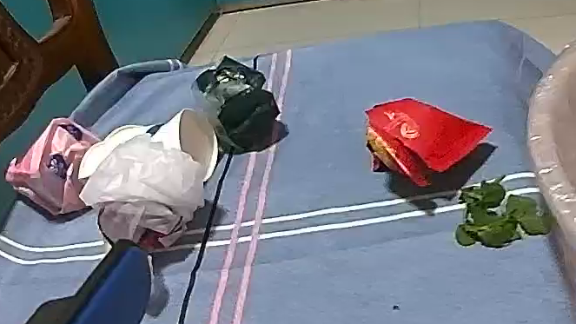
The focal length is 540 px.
Input: If this photo were rotated 90 degrees clockwise, would the pink wrapper @ column 45, row 167 be below or above the white paper cup @ column 190, row 137?
Output: Above
Input: To stack the pink wrapper @ column 45, row 167 on top of the white paper cup @ column 190, row 137, which way across the picture must the pink wrapper @ column 45, row 167 be moved, right or left?
Output: Right
Input: To hold on to the red packet @ column 424, row 137 for as long as possible while panning, which way should the camera go, left or right?
Output: Right
Input: Want the red packet @ column 424, row 137 closer to the image centre? Push it from which side, left or right?
Output: Right
